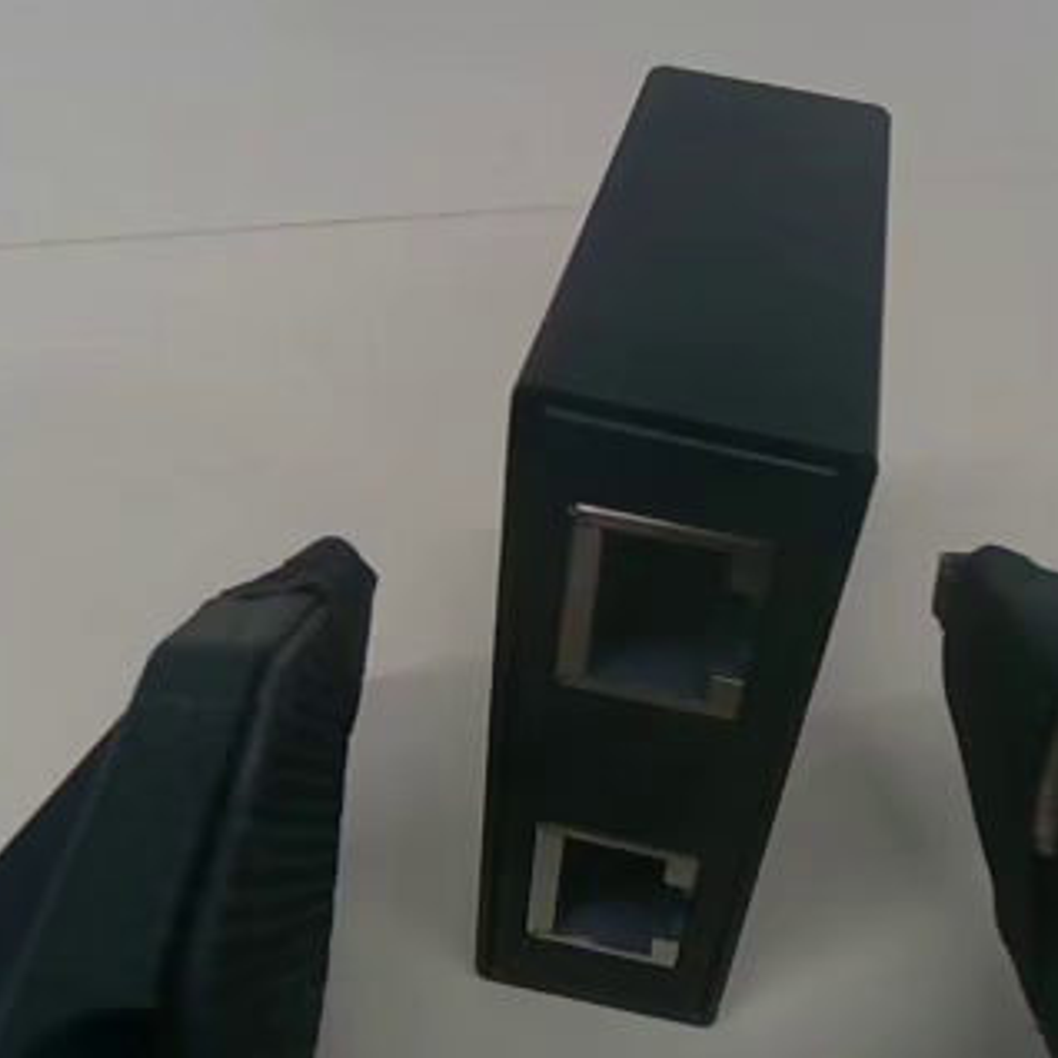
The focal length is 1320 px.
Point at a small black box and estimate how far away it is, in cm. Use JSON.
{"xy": [693, 344], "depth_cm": 8.3}
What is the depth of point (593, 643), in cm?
8.4
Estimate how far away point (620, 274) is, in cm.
9.4
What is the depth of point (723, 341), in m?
0.08
